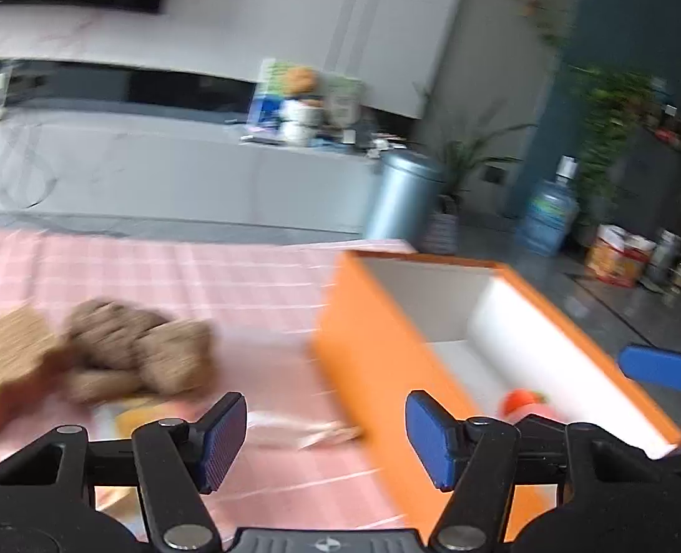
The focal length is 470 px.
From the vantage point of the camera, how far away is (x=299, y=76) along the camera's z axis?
1.633 meters

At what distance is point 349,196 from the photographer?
1.822m

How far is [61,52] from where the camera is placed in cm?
129.4

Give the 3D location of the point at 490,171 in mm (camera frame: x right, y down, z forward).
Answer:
(810, -567, 2396)

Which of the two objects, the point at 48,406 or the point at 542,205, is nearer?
the point at 48,406

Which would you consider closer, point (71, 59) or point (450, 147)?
point (71, 59)

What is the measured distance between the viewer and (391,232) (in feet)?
5.715

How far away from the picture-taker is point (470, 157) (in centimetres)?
202.0

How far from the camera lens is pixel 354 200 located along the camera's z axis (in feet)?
6.045

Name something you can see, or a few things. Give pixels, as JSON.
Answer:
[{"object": "pink ball", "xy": [529, 409]}, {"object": "clear plastic wrapper", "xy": [300, 430]}]

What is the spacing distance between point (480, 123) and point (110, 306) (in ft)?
7.236

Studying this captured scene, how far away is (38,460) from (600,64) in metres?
3.032

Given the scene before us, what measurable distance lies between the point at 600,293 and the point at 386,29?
175.0 centimetres

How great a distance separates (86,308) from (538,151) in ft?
8.494

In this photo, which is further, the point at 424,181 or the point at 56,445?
the point at 424,181

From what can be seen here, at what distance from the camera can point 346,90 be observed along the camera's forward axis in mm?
1796

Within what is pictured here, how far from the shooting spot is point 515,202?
2.573 m

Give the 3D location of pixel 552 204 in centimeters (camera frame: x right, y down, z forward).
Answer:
(118.6, -40.9, 241.2)
